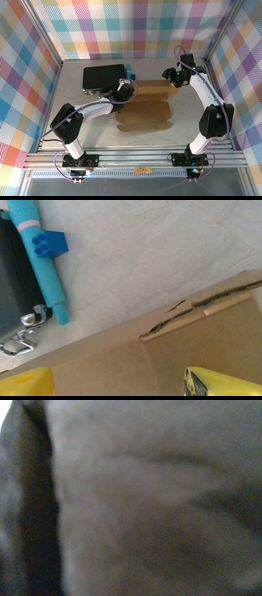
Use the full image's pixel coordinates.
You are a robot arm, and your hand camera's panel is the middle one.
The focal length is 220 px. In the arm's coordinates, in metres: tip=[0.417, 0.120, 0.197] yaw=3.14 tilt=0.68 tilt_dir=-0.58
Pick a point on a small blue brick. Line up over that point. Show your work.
Small blue brick: pixel (51, 244)
Going straight down, the gripper lands at: (211, 312)
Offset right in the image ≈ -0.219 m
Offset up in the image ≈ 0.089 m
Image right, in the arm's axes = (cos(yaw), sin(yaw)) = (cos(3.14), sin(3.14)) = (-1.000, 0.002)
Image up, in the arm's axes = (-sin(yaw), cos(yaw)) = (-0.002, -1.000)
Move = offset right × image right + offset up × image up = -0.219 × (-1.000, 0.002) + 0.089 × (-0.002, -1.000) = (0.219, -0.089) m
Target = tip + move = (0.417, 0.120) + (0.219, -0.089) = (0.636, 0.031) m
Length of the move = √(0.219² + (-0.089)²) = 0.236 m
Lined up before the move (within 0.02 m)? 0.236 ≥ 0.02, so no
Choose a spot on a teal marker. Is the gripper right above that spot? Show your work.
Teal marker: pixel (48, 279)
Going straight down, the gripper lands at: (211, 312)
Offset right in the image ≈ -0.237 m
Offset up in the image ≈ 0.037 m
Image right, in the arm's axes = (cos(yaw), sin(yaw)) = (cos(3.14), sin(3.14)) = (-1.000, 0.002)
Image up, in the arm's axes = (-sin(yaw), cos(yaw)) = (-0.002, -1.000)
Move = offset right × image right + offset up × image up = -0.237 × (-1.000, 0.002) + 0.037 × (-0.002, -1.000) = (0.237, -0.037) m
Target = tip + move = (0.417, 0.120) + (0.237, -0.037) = (0.654, 0.083) m
Length of the move = √(0.237² + (-0.037)²) = 0.240 m
Lined up (within 0.02 m)? 0.240 ≥ 0.02, so no
